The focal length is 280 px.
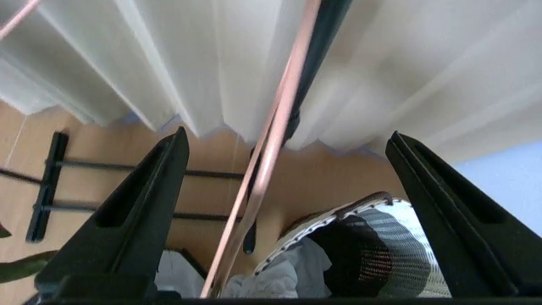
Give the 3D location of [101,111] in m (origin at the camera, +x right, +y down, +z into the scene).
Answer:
(-0.549, -0.137, 0.901)

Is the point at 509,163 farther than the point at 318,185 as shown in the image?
No

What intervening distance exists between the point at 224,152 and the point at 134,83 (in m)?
0.424

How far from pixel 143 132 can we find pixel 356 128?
2.565 feet

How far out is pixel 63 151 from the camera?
3.192 feet

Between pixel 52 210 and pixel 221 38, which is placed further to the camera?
pixel 52 210

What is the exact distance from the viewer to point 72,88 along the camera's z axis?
28.96 inches

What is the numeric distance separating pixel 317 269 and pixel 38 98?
1.065 meters

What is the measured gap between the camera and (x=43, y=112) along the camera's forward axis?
3.216 feet

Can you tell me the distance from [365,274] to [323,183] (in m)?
0.357

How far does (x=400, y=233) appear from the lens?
33.37 inches

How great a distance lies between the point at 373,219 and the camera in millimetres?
911

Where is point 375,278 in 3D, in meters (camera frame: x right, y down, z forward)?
(0.365, 0.428, 0.947)

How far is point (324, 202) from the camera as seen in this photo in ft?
3.608

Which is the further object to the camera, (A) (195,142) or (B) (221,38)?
(A) (195,142)

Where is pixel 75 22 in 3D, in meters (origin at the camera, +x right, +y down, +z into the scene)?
(-0.338, -0.229, 0.479)

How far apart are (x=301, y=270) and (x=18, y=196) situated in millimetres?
985

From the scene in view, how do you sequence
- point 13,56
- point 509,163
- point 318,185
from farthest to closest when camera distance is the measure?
point 318,185 → point 509,163 → point 13,56

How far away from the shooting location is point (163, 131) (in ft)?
3.440

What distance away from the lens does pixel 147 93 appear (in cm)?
80.1

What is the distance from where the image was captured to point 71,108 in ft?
2.957

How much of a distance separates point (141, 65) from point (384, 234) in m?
0.875

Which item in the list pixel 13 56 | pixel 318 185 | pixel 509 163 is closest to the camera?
pixel 13 56
